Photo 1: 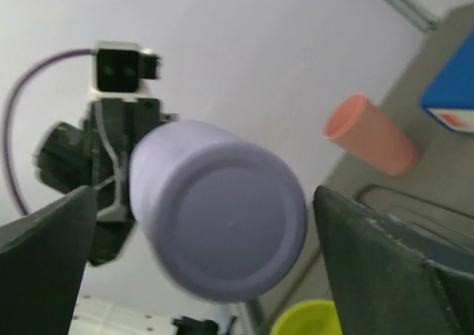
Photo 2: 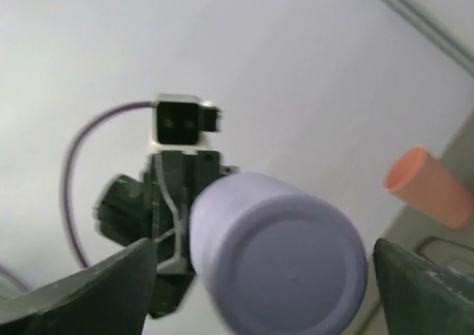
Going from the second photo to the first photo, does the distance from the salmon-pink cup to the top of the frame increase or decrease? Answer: Decrease
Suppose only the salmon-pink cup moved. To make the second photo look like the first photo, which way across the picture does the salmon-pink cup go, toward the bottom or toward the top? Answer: Toward the top
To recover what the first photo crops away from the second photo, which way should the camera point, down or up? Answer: Up
